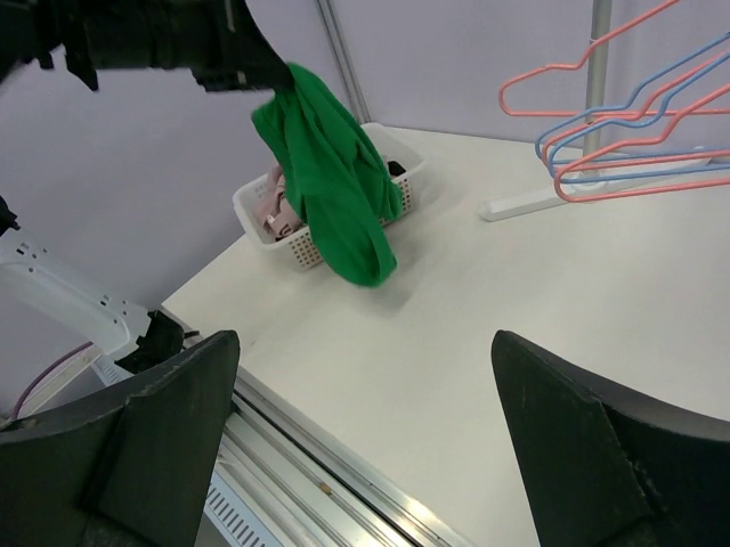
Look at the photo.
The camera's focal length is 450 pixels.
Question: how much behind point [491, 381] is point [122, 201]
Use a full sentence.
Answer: Compared with point [491, 381], point [122, 201] is farther from the lens by 26.8 cm.

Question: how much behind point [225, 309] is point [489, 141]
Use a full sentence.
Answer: Compared with point [225, 309], point [489, 141] is farther from the lens by 13.7 cm.

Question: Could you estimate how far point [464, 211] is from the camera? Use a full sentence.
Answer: The range from the camera to point [464, 211] is 82.3 cm.

